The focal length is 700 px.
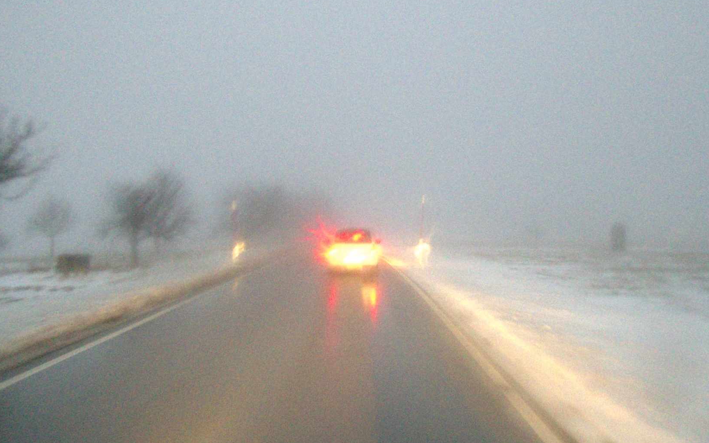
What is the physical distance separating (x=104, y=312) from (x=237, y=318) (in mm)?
2116

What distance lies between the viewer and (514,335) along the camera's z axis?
9.55 metres

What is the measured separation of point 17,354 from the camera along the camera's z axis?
8029 millimetres

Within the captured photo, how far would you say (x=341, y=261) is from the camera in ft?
70.8

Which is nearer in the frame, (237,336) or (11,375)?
(11,375)

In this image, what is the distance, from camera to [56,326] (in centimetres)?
953

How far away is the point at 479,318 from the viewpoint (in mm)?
11387

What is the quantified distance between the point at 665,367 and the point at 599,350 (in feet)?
3.46

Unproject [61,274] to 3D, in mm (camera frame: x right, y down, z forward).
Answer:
(-9201, 1595, 22241)

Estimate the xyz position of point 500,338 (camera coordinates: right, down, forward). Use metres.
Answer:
(1.98, 1.50, 9.37)

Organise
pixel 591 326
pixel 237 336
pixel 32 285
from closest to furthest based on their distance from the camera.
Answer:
pixel 237 336 < pixel 591 326 < pixel 32 285

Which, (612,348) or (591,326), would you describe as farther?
(591,326)

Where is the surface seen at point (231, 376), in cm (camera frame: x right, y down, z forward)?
(-126, 151, 719)

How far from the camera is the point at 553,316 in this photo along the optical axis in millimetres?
12013

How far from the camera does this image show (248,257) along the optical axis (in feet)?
83.9

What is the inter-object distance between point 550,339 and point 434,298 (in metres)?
5.13

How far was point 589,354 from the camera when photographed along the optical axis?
7.99 m

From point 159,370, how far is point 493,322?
544 centimetres

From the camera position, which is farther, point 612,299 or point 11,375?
point 612,299

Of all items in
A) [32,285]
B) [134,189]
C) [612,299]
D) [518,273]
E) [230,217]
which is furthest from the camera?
[134,189]

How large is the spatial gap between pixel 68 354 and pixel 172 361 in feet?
4.93

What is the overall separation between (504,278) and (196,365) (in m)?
15.0

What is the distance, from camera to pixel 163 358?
797 centimetres
